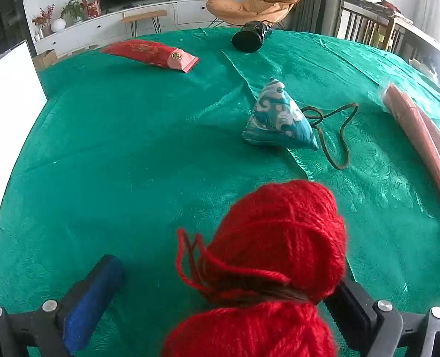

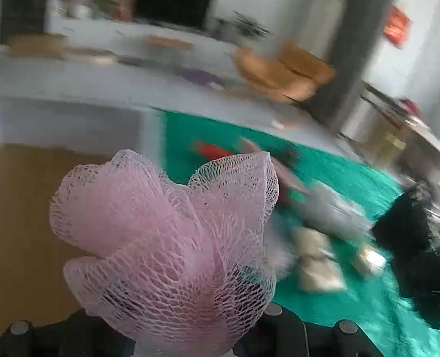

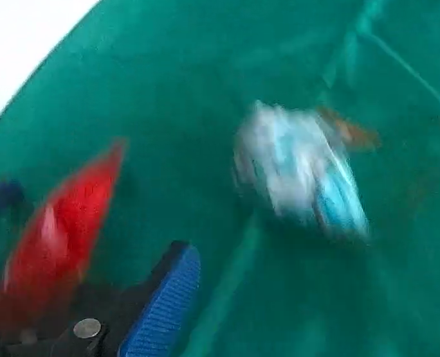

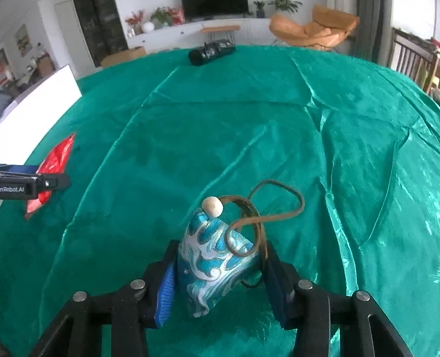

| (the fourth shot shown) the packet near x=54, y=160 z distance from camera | 189 millimeters |
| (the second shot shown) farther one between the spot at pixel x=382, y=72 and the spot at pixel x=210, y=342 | the spot at pixel x=382, y=72 |
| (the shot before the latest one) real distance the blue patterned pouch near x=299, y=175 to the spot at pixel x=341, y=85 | 79 millimeters |
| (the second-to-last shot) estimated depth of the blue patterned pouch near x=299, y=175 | 124 millimeters |
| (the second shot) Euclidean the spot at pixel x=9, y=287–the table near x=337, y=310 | 460 millimeters |
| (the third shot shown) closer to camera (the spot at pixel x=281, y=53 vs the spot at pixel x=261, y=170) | the spot at pixel x=261, y=170 |
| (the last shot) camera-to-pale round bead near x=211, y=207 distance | 96 millimeters |
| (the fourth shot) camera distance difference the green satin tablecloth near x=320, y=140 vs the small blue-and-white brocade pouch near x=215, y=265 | 97 millimeters |
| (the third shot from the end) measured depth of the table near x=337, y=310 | 340 millimeters |
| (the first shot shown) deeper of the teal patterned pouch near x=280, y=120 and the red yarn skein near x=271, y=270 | the teal patterned pouch |
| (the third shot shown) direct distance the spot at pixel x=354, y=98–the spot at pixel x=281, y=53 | 55 millimeters |
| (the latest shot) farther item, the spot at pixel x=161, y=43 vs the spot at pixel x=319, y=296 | the spot at pixel x=161, y=43 |
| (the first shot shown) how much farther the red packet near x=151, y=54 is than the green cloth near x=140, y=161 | 96 millimeters |
